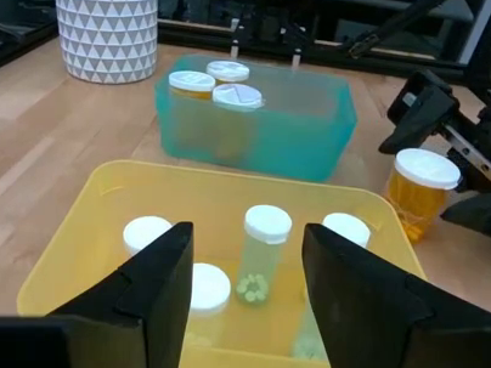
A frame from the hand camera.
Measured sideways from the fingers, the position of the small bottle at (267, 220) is 2.1 cm to the right.
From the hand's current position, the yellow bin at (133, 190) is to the left.
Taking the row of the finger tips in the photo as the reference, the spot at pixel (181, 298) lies below it.
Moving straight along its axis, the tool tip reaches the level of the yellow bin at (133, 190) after 14.7 cm.
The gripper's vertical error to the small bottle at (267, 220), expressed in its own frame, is 4.6 cm down.
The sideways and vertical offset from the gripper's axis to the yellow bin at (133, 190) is 6.4 cm to the left and 4.3 cm down.
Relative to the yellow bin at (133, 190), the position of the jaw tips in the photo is lower.
